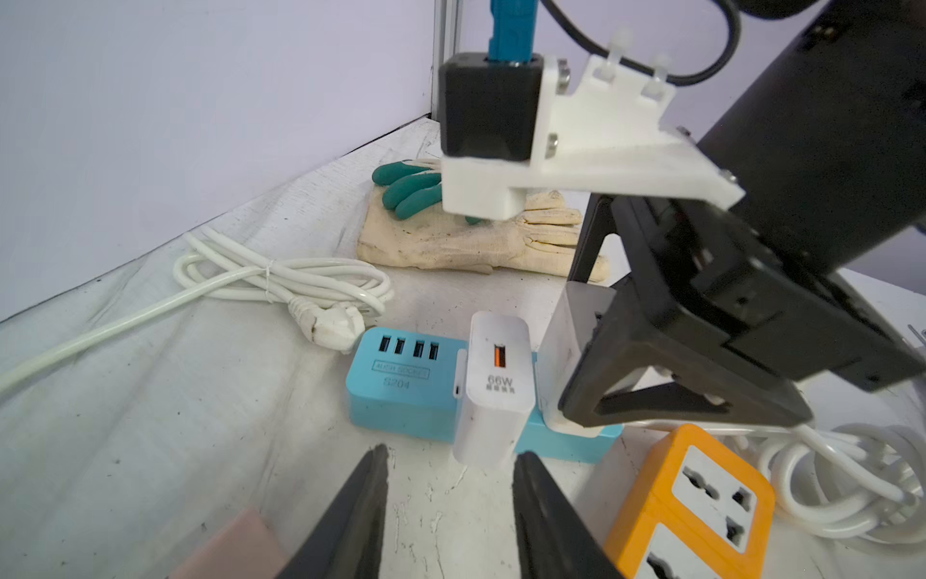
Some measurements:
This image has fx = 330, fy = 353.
Pointing the fingers straight at the orange power strip at pixel (695, 500) calls for a shift of 4.7in right and 3.0in down.
The distance separating the work glove at pixel (452, 240) from the fingertips is 9.4in.
